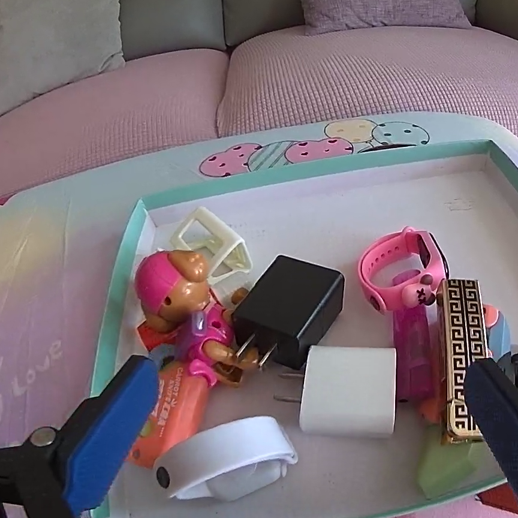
Question: Does the black charger fit in 79 mm of space side to side? Answer yes or no.
Answer: yes

Question: Need depth of the black charger from the camera. I need it in millimeters. No need to be exact.
Answer: 179 mm from the camera.

